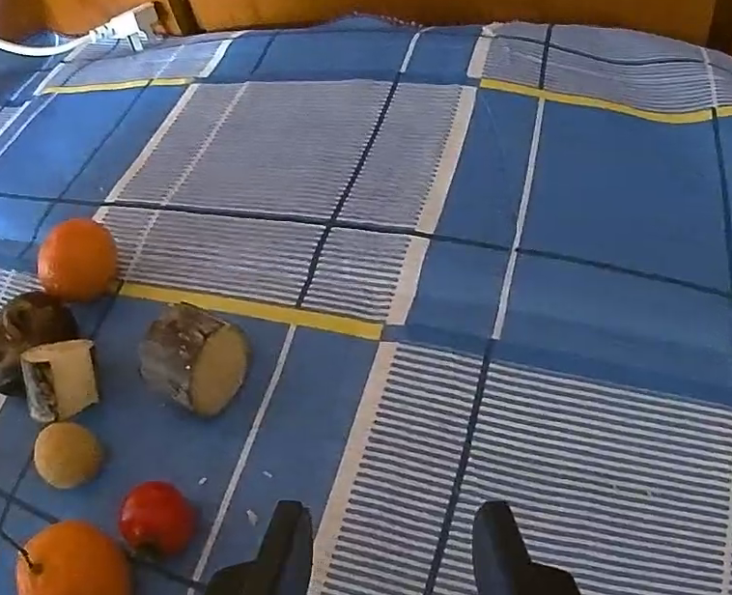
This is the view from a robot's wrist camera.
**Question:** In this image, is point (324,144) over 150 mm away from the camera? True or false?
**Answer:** True.

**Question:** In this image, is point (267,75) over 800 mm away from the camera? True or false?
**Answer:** False.

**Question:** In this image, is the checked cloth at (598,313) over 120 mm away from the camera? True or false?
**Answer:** True.

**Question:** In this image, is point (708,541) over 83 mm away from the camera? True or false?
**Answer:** True.

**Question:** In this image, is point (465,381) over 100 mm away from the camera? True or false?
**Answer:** True.

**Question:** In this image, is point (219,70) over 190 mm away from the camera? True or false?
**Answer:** True.

